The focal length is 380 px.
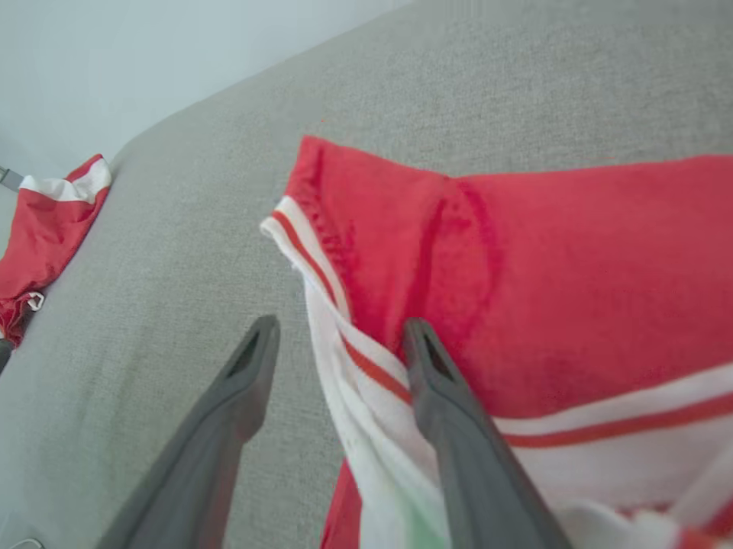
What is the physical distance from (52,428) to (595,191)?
1.249 ft

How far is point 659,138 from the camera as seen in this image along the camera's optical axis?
141 mm

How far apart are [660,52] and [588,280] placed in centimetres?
11.4

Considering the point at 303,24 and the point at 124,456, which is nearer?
the point at 124,456

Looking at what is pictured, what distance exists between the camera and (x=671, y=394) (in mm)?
108

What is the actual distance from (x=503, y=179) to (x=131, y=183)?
1.321 ft

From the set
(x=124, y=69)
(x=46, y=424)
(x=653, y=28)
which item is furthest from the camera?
(x=124, y=69)

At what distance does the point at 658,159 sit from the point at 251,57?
0.62 metres

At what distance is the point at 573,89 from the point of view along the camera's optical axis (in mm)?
169

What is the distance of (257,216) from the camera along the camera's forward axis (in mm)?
235

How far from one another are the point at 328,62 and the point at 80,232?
32.6cm

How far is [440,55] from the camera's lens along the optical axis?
227 mm

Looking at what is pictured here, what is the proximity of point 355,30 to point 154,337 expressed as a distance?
28.0 cm

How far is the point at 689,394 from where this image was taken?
0.11 meters

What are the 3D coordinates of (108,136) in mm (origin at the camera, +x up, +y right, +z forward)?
(334, -621, 862)

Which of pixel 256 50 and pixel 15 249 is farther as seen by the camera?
pixel 256 50

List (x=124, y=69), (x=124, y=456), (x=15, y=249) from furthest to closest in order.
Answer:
(x=124, y=69) > (x=15, y=249) > (x=124, y=456)

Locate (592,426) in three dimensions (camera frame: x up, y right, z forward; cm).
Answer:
(-4.5, 6.6, 11.3)

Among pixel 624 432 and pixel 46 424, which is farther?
pixel 46 424

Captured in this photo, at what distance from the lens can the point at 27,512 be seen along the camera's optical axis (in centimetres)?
25.2

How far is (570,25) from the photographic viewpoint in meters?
0.19

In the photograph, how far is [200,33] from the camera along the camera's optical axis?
1.876 feet

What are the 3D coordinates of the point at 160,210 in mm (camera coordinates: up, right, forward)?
(56, -178, 316)
